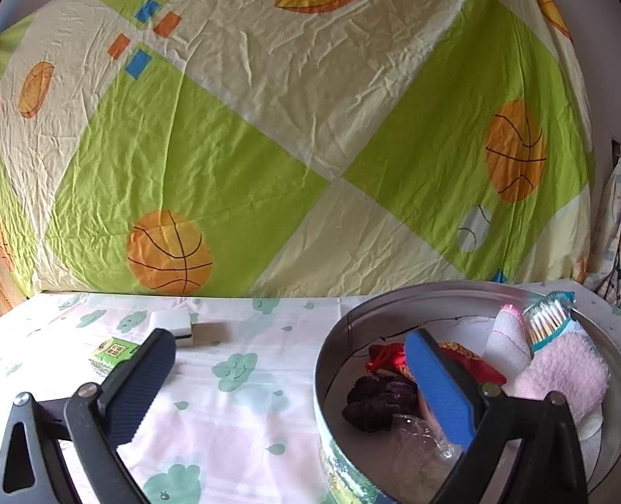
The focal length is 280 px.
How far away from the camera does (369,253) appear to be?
1.283 feet

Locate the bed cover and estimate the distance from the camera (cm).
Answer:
[225,395], 22.4 cm

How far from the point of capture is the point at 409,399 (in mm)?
165

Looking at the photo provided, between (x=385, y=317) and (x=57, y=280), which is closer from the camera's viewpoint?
(x=385, y=317)

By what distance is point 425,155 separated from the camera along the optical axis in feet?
1.119

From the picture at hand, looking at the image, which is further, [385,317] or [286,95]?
[286,95]

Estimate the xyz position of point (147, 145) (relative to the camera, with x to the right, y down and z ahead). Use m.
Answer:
(-0.220, -0.148, 0.310)

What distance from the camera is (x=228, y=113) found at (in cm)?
30.1

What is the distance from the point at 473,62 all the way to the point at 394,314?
1.236 ft

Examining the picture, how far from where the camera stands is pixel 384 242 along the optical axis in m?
0.385

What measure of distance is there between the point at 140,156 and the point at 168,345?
1.083 feet

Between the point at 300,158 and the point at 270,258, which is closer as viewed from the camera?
the point at 300,158

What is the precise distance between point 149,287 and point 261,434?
12.99 inches

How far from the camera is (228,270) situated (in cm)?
39.6

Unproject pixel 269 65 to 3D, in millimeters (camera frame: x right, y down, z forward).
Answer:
(-46, -230, 283)

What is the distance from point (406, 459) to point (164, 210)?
38.9cm

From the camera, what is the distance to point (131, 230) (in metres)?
0.353

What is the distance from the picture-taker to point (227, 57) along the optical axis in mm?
277
